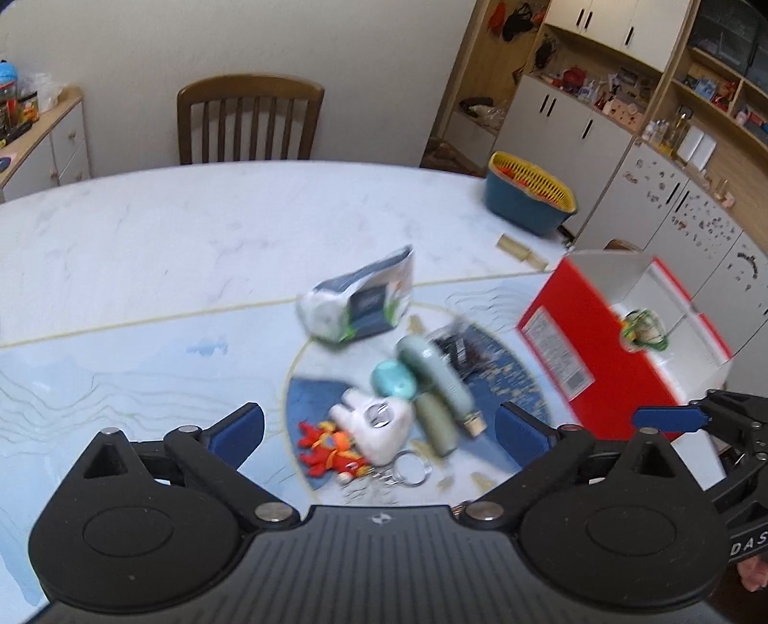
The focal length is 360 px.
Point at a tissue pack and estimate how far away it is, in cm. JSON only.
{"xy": [360, 307], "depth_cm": 31.4}
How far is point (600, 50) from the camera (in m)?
1.585
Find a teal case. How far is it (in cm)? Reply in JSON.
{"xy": [394, 379], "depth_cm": 28.3}
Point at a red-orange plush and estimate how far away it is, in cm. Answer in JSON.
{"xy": [331, 451], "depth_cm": 23.8}
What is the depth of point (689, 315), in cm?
39.1
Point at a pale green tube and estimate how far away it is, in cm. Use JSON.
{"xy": [439, 384], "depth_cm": 27.0}
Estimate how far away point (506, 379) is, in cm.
34.2
